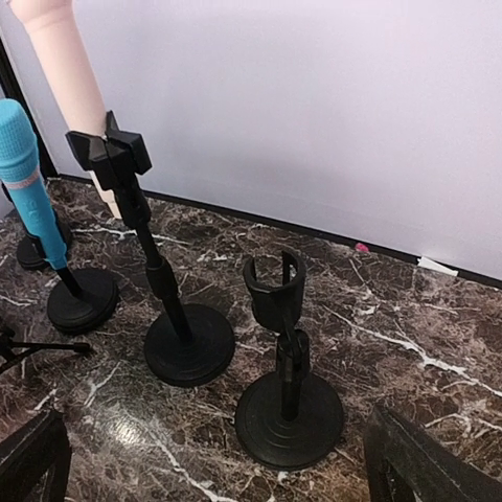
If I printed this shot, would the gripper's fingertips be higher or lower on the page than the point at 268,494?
Higher.
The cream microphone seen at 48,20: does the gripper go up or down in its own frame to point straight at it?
Up.
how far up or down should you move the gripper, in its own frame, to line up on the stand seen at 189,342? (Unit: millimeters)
180 mm down.
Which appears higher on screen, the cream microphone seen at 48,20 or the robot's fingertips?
The cream microphone seen at 48,20.
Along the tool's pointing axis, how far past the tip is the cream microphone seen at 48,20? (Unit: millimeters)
171 mm.
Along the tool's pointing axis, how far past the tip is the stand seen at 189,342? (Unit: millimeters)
257 mm.
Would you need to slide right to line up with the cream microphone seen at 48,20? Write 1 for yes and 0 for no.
0
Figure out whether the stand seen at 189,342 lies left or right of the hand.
Left.
